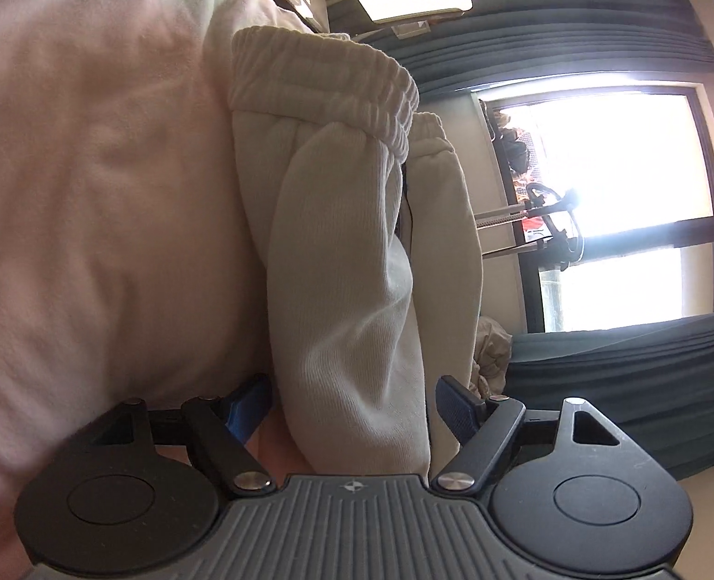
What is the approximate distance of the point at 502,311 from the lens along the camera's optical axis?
157.0 cm

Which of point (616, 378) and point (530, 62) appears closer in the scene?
point (530, 62)

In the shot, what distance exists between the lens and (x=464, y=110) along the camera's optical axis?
139.3 centimetres

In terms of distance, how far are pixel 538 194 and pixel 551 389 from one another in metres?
0.944

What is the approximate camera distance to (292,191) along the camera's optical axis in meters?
0.116

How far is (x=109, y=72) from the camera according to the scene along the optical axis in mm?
77

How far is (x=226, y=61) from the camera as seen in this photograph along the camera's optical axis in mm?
129

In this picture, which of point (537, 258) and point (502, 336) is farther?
point (537, 258)

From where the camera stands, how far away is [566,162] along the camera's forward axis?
1468mm

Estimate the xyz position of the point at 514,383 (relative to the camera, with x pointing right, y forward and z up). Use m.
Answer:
(0.775, 1.535, -0.455)

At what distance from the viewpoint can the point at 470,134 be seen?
4.633ft

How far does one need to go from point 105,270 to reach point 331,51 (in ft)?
0.371

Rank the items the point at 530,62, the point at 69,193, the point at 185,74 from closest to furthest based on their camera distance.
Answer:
the point at 69,193 → the point at 185,74 → the point at 530,62

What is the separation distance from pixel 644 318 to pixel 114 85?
2.111m

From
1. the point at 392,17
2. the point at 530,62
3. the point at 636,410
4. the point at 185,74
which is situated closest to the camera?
the point at 185,74

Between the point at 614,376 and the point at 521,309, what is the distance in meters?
0.634

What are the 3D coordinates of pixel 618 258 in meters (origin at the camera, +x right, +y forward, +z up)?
(1.353, 1.413, 0.169)

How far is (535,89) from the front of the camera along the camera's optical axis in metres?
1.316

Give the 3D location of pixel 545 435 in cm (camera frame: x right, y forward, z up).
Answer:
(5.5, 8.3, -4.1)

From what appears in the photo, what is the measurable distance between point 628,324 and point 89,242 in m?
2.062

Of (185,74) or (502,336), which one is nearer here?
(185,74)

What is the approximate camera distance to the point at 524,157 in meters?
1.544

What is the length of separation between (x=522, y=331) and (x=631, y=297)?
0.682 metres
